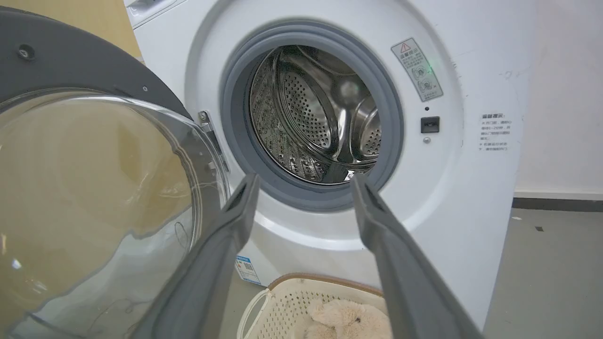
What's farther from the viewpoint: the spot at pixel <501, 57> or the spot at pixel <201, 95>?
spot at pixel <201, 95>

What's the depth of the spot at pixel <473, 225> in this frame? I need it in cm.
32.3

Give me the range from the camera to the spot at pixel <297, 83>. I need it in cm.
69.7

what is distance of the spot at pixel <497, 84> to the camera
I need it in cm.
24.0

